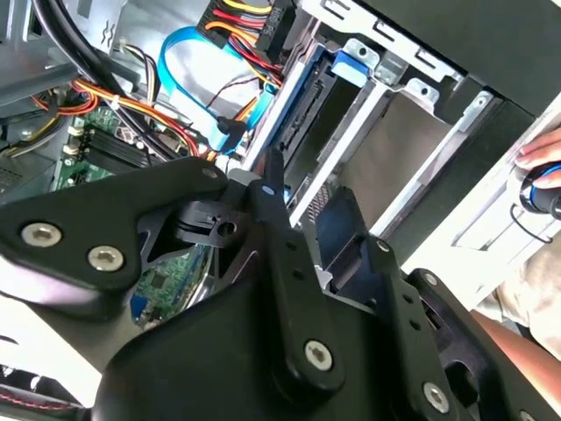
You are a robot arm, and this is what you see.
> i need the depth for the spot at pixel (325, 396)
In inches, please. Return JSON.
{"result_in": 2.4}
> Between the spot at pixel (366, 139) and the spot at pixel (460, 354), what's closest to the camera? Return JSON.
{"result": "spot at pixel (460, 354)"}
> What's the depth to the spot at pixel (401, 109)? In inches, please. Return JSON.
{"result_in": 10.9}
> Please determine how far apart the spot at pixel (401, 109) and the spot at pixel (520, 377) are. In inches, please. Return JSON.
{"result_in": 9.0}
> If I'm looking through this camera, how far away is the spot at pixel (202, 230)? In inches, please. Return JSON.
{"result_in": 4.2}
